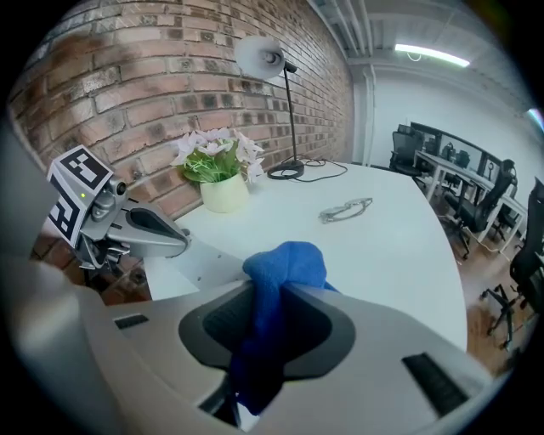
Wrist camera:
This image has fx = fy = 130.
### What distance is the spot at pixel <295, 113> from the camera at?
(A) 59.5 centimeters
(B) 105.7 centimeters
A

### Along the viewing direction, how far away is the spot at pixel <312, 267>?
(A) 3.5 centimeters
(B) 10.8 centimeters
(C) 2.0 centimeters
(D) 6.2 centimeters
B

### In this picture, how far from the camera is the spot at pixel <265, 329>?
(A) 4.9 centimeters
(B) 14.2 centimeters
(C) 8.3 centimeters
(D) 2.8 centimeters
C

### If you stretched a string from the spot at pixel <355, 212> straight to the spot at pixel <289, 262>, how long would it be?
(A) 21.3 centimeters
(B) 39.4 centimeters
A

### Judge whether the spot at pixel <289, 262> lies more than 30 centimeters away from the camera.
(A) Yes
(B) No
B

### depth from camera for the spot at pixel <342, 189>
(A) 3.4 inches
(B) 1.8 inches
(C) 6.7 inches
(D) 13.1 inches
D

